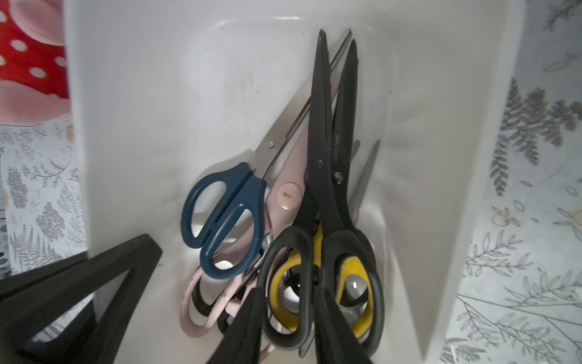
**Question:** Tell me the name of whichever is closer to the gripper's fingertips, the dark blue scissors near (245, 196) or the yellow-and-black scissors near (352, 264).
**Answer:** the yellow-and-black scissors

**Question:** With respect to the picture, does the pinkish scissors near (288, 196) head down or up to reach the yellow-and-black scissors near (352, 264)?
**Answer:** down

